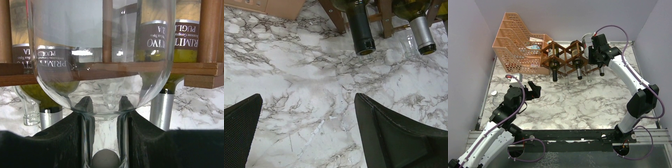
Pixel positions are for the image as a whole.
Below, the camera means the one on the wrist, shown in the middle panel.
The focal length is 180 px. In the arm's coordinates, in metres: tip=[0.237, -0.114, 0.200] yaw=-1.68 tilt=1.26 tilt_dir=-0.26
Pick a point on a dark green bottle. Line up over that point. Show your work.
Dark green bottle: pixel (359, 20)
Spot straight below the gripper: (267, 119)
Gap right in the image ~ 0.093 m
Gap up in the image ~ 0.129 m
Image right, in the arm's axes = (cos(yaw), sin(yaw)) = (cos(-1.68), sin(-1.68)) = (-0.109, -0.994)
Image up, in the arm's axes = (-sin(yaw), cos(yaw)) = (0.994, -0.109)
Move = gap right * image right + gap up * image up = 0.093 * (-0.109, -0.994) + 0.129 * (0.994, -0.109) = (0.118, -0.107) m
New position = tip + move = (0.237, -0.114) + (0.118, -0.107) = (0.355, -0.221) m
Distance to move = sqrt(0.118**2 + (-0.107)**2) = 0.159 m
Lined up to begin with (within 0.02 m)? 0.159 >= 0.02, so no
